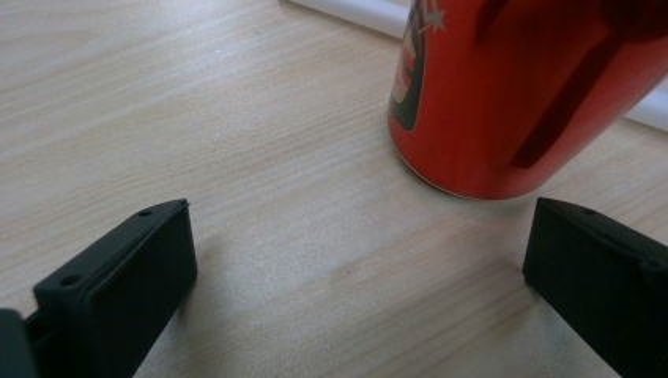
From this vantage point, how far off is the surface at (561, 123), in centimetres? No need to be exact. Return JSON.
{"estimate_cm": 7}

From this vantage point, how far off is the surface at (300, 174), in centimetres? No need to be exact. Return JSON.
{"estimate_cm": 11}

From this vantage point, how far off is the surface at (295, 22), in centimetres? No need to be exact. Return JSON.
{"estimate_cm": 14}

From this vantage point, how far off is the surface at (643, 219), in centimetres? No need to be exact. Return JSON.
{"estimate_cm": 11}

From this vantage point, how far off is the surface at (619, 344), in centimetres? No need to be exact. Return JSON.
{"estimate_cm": 6}

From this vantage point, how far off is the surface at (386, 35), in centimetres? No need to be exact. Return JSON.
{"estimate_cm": 14}

